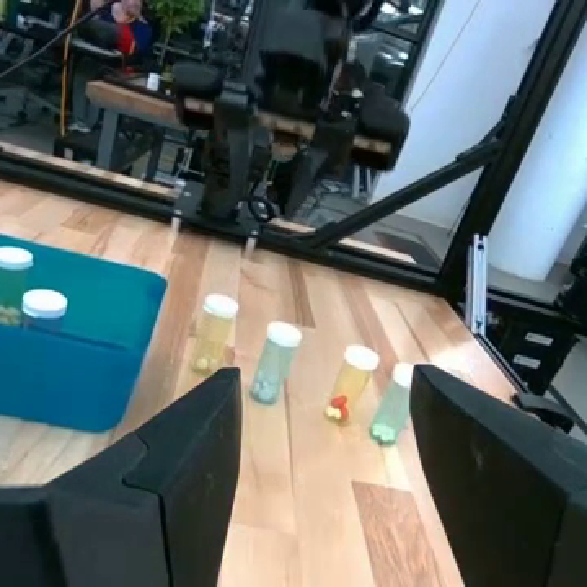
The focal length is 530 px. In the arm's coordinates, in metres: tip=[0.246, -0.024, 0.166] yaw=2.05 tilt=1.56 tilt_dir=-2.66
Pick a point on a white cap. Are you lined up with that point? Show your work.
White cap: at (43, 300)
Where the gripper would land if lowered vertically: below the image
Gap right in the image ≈ -0.140 m
Gap up in the image ≈ 0.219 m
Image right, in the arm's axes = (cos(yaw), sin(yaw)) = (cos(2.05), sin(2.05)) = (-0.461, 0.887)
Image up, in the arm's axes = (-sin(yaw), cos(yaw)) = (-0.887, -0.461)
Move = gap right × image right + gap up × image up = -0.140 × (-0.461, 0.887) + 0.219 × (-0.887, -0.461) = (-0.130, -0.225) m
Goal = tip + move = (0.246, -0.024) + (-0.130, -0.225) = (0.116, -0.249) m
Distance to move = √((-0.130)² + (-0.225)²) = 0.260 m
Lined up (within 0.02 m)? 0.260 ≥ 0.02, so no
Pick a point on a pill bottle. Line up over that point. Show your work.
Pill bottle: at (220, 304)
Where the gripper would land if lowered vertically: below the image
Gap right in the image ≈ -0.031 m
Gap up in the image ≈ 0.300 m
Image right, in the arm's axes = (cos(yaw), sin(yaw)) = (cos(2.05), sin(2.05)) = (-0.461, 0.887)
Image up, in the arm's axes = (-sin(yaw), cos(yaw)) = (-0.887, -0.461)
Move = gap right × image right + gap up × image up = -0.031 × (-0.461, 0.887) + 0.300 × (-0.887, -0.461) = (-0.252, -0.166) m
Goal = tip + move = (0.246, -0.024) + (-0.252, -0.166) = (-0.006, -0.190) m
Distance to move = √((-0.252)² + (-0.166)²) = 0.302 m
Lined up before the move (within 0.02 m)? 0.302 ≥ 0.02, so no
